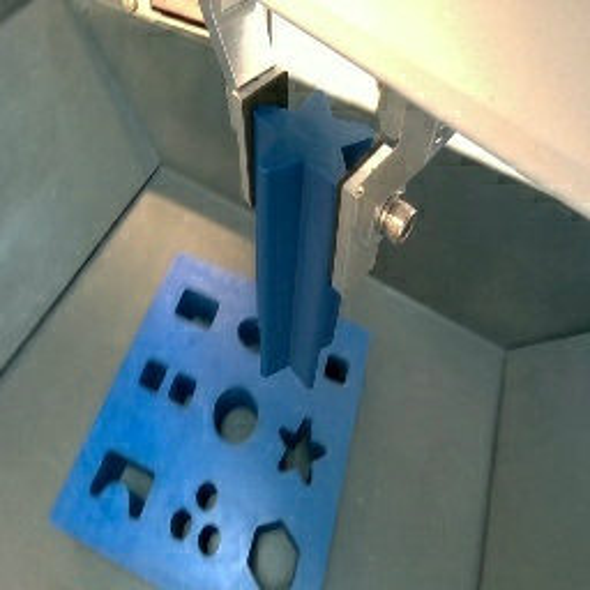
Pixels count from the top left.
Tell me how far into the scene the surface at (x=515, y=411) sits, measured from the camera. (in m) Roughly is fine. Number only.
0.38
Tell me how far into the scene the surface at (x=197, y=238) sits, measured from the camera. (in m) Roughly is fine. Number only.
0.49
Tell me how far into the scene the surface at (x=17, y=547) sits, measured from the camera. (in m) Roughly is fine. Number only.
0.33
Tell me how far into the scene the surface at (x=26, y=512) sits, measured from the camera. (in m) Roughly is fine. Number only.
0.35
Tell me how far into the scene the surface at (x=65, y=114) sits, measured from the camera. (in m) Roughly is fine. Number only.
0.46
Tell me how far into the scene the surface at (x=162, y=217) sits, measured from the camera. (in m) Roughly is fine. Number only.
0.50
